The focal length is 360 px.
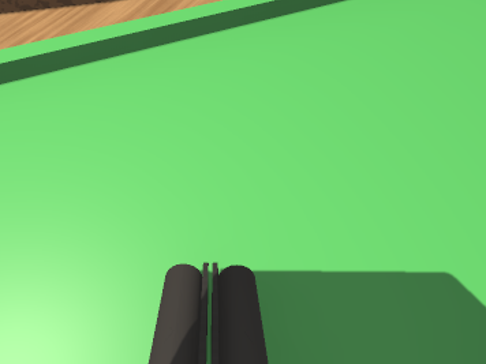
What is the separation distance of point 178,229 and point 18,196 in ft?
0.164

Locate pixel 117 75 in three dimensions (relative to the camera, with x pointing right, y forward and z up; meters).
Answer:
(-0.047, 0.130, 0.040)

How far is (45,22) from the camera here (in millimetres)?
139

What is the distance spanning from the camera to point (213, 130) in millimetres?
127

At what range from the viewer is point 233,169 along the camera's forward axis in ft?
0.399

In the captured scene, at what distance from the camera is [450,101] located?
0.148 m

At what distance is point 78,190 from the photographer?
11.0 cm

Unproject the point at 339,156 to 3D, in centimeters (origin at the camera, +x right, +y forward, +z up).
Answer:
(3.3, 13.0, 0.9)

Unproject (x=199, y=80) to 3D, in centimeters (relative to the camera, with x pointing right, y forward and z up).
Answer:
(-1.6, 13.5, 3.9)

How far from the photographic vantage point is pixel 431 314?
0.113 metres

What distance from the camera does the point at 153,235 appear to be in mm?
108

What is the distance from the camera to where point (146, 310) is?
10.0 centimetres

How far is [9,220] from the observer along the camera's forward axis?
0.103m
